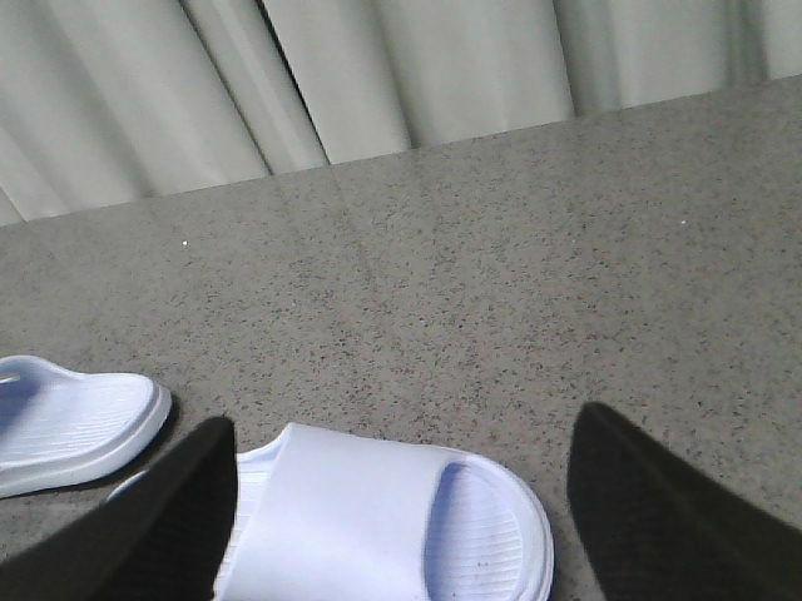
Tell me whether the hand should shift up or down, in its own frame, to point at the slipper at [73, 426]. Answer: down
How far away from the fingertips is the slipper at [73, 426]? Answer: 35.9 centimetres
